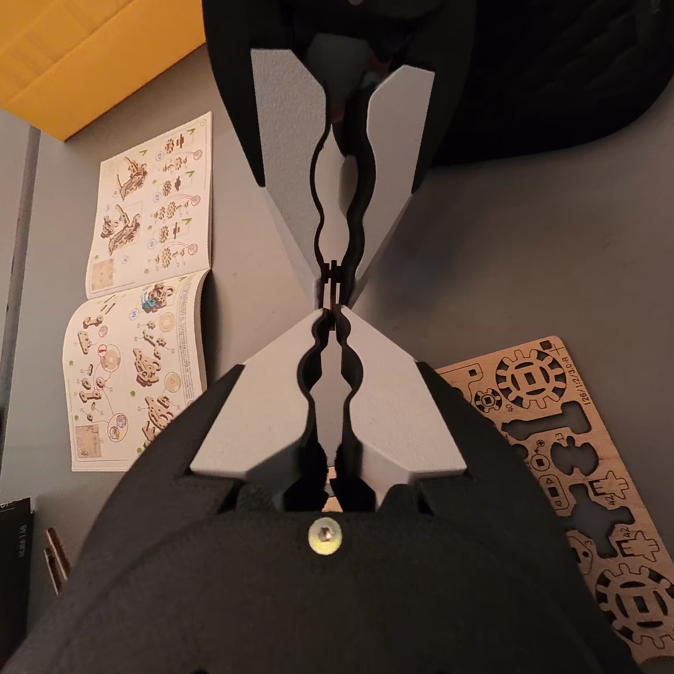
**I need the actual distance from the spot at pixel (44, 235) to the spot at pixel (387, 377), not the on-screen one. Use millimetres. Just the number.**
423

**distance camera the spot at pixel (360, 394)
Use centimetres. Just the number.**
8.4

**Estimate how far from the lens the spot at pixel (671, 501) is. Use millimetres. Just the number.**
125

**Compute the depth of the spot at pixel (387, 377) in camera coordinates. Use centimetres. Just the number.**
9.0

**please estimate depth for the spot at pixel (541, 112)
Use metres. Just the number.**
0.153

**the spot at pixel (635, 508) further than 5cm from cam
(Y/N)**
Y

